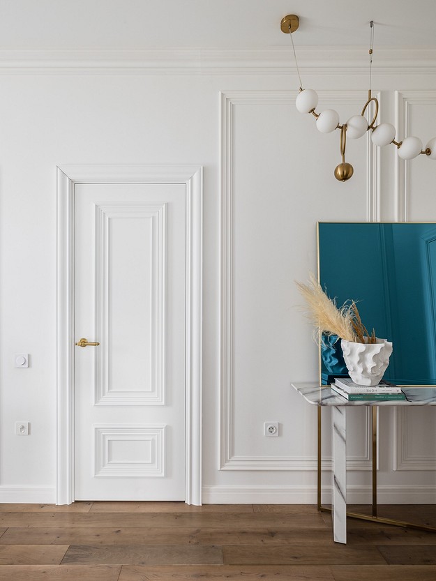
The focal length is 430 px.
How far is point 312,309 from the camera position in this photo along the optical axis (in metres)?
2.45

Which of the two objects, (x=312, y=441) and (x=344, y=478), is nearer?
(x=344, y=478)

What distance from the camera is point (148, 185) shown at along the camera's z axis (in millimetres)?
2646

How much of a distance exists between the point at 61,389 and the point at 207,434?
94 cm

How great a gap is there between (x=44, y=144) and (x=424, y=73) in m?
2.37

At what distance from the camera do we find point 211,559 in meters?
2.09

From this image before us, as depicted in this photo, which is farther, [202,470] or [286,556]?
[202,470]

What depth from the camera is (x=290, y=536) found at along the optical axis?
2.29 metres

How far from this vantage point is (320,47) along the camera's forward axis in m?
2.57

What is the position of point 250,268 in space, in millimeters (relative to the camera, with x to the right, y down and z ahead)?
(203, -138, 2660)

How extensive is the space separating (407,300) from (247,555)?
1666 mm

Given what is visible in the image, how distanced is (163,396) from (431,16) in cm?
260

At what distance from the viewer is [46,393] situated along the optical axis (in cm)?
266

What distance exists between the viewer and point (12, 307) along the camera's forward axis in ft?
8.73

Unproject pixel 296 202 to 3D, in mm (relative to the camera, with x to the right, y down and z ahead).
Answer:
(486, -541, 2652)

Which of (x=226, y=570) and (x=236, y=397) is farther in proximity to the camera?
(x=236, y=397)

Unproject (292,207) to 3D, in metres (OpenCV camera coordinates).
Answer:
(0.46, -0.51, 2.65)

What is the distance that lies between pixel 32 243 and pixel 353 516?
98.5 inches

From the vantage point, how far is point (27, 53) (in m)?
2.60

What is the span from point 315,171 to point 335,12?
2.70 feet

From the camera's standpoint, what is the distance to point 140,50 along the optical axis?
259cm
